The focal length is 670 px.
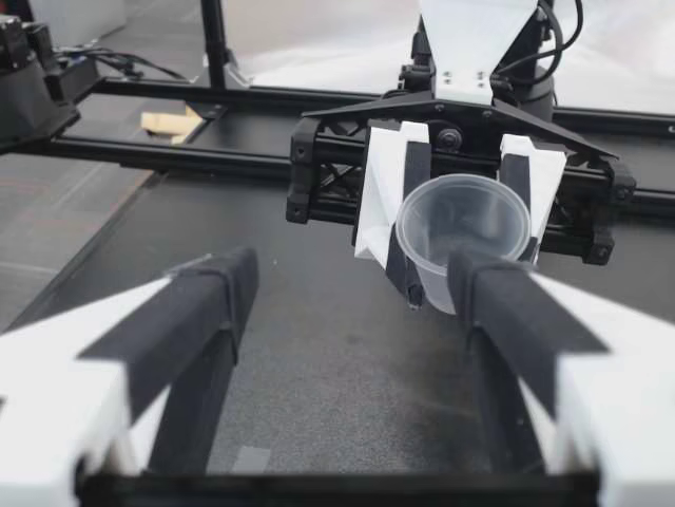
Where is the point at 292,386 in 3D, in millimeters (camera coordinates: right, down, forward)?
(-27, 80, 438)

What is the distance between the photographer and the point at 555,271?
0.550 meters

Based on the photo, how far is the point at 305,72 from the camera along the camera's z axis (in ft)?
3.003

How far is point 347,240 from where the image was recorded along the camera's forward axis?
587 mm

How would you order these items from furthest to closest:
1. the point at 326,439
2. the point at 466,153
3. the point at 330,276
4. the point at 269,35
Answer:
the point at 269,35 > the point at 330,276 > the point at 326,439 > the point at 466,153

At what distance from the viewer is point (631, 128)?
768 mm

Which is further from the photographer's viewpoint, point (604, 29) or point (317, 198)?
point (604, 29)

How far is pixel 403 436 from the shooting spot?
403mm

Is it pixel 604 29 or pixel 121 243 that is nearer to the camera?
pixel 121 243

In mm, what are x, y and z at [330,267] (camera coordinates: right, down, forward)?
(-3, 4, 553)

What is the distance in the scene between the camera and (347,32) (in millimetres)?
933

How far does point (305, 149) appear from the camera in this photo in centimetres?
30.7

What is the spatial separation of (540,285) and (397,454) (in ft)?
1.040

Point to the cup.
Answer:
(464, 226)

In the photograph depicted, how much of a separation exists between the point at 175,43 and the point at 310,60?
3167mm

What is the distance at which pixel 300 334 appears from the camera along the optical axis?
1.579ft

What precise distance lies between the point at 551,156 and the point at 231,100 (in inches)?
25.38

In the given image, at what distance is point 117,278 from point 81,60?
1.422ft
